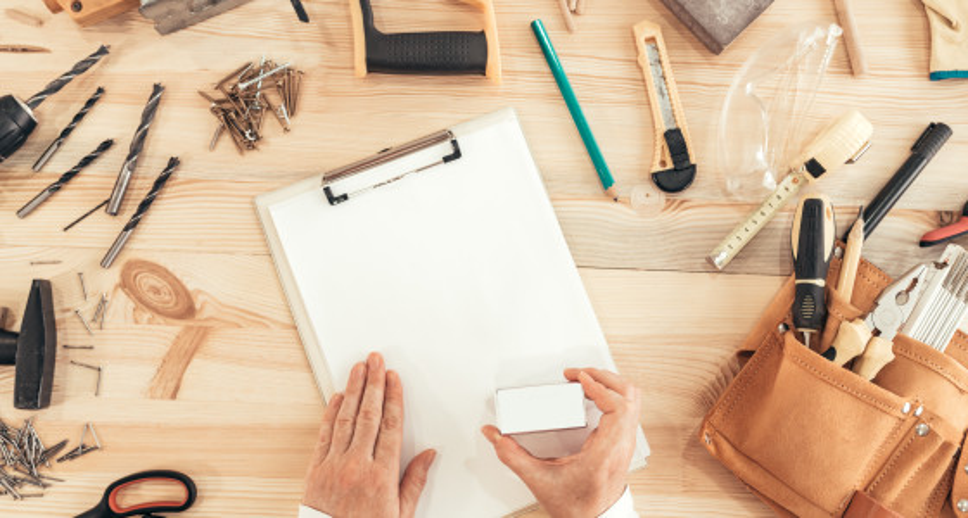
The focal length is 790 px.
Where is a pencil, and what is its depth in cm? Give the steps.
Location: (574, 109)
Endpoints: (534, 21), (616, 201)
Apparent size = sqrt((616 - 534)^2 + (201 - 21)^2) = 198 px
Real size ≈ 16.6 cm
Distance = focal length * real size / apparent size = 790 * 16.6 / 198 = 66.2 cm
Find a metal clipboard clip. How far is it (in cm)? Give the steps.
Location: (388, 159)
Endpoints: (324, 190), (455, 138)
Apparent size = sqrt((455 - 324)^2 + (190 - 138)^2) = 141 px
Real size ≈ 11.4 cm
Distance = focal length * real size / apparent size = 790 * 11.4 / 141 = 63.9 cm
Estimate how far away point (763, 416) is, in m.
0.64
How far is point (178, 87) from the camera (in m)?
0.66
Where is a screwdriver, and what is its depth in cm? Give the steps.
Location: (811, 263)
Endpoints: (808, 346), (815, 195)
Apparent size = sqrt((815 - 808)^2 + (346 - 195)^2) = 151 px
Real size ≈ 11.9 cm
Distance = focal length * real size / apparent size = 790 * 11.9 / 151 = 62.3 cm
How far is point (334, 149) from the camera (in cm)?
66.3
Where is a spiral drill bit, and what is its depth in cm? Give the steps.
Location: (133, 152)
Endpoints: (111, 214), (159, 83)
Apparent size = sqrt((159 - 111)^2 + (214 - 83)^2) = 140 px
Real size ≈ 11.4 cm
Distance = focal length * real size / apparent size = 790 * 11.4 / 140 = 64.3 cm
